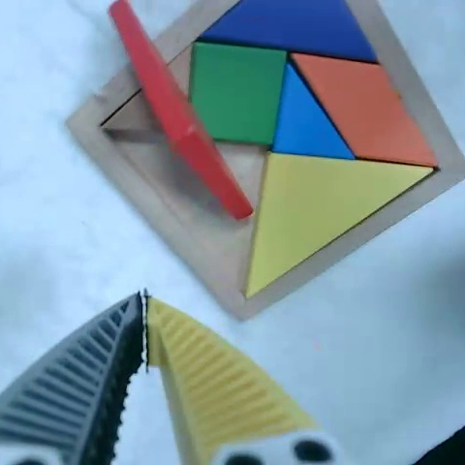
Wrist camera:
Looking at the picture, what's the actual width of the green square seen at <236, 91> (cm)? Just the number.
3.6

